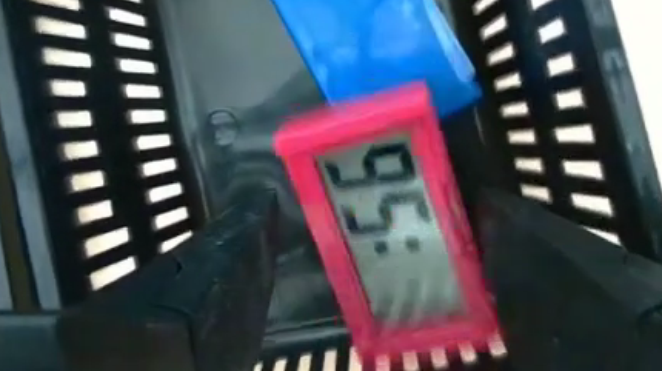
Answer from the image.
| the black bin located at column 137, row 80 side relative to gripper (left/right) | left |
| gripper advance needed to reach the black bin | 1.2 inches |
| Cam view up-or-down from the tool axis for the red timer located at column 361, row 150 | up |
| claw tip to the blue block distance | 1.6 inches |
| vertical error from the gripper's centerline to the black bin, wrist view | up 0.8 inches |
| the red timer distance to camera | 4.1 inches |
